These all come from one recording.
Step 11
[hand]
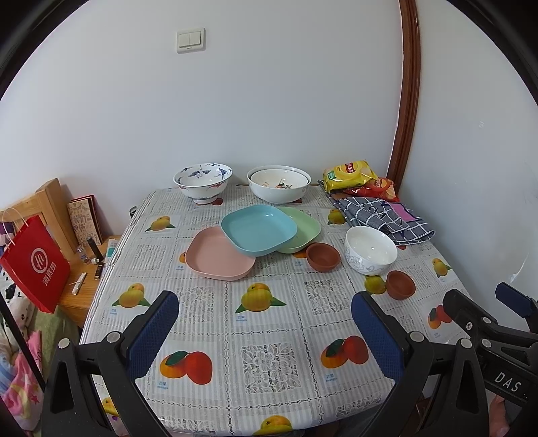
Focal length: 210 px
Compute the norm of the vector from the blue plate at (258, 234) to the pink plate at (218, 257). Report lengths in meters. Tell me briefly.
Roughly 0.099 meters.

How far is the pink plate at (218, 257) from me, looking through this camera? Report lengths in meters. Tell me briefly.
I'd estimate 0.419 meters.

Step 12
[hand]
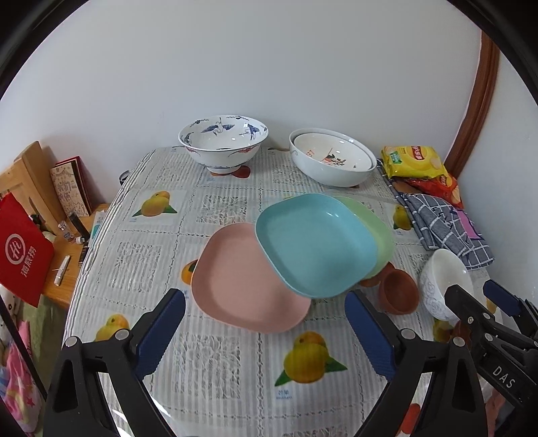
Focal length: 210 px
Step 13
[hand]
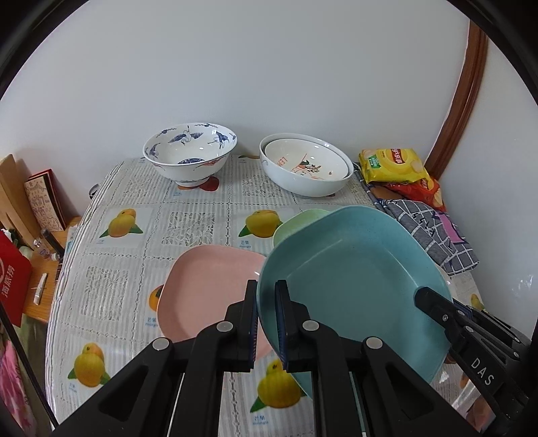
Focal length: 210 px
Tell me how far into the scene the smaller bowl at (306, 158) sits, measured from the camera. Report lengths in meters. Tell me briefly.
Somewhere near 0.460 meters.

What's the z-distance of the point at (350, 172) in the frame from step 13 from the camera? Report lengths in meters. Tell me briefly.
Approximately 0.372 meters.

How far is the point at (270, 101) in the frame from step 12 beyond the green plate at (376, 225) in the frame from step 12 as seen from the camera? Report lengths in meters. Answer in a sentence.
The point at (270, 101) in the frame from step 12 sits 0.092 meters further back.

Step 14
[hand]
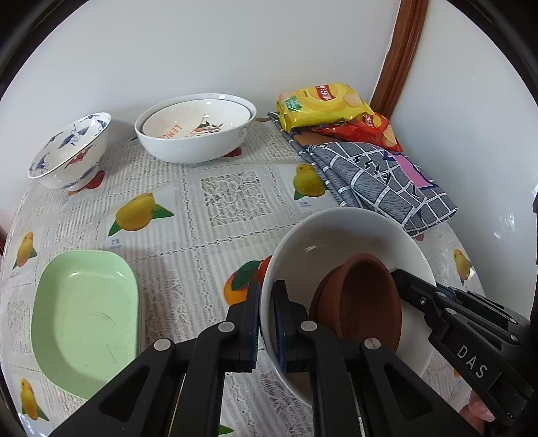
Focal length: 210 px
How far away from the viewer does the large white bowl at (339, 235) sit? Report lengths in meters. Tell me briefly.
0.131 meters.

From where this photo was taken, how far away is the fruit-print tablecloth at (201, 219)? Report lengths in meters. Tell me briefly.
Looks like 0.236 meters.

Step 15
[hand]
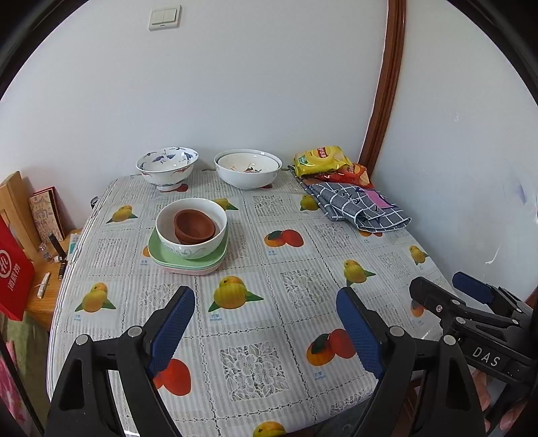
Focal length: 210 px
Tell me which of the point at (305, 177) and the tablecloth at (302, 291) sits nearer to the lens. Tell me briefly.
Closer: the tablecloth at (302, 291)

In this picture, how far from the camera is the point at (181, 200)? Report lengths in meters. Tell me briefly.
Looks like 0.359 meters.

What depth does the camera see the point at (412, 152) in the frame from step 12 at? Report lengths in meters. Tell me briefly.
0.407 meters.

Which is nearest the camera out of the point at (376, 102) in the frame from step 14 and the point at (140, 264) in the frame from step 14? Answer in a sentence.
I'd say the point at (140, 264) in the frame from step 14.

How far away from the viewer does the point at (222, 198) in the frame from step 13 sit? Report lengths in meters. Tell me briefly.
About 0.365 meters.

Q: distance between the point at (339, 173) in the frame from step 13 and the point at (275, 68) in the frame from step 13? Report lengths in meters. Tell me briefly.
~0.271 meters

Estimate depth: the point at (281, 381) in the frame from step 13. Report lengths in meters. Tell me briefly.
Somewhere near 0.191 meters.

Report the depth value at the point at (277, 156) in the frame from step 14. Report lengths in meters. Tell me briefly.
Roughly 0.330 meters from the viewpoint.

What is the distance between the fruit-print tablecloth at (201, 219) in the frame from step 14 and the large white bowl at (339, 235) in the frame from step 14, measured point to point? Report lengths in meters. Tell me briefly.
About 0.164 meters apart.

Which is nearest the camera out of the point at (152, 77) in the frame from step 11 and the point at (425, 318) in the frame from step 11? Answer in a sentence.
The point at (425, 318) in the frame from step 11 is nearer.

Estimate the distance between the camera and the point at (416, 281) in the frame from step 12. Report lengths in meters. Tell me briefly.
Approximately 0.278 meters.

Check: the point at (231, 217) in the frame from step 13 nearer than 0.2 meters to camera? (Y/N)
N

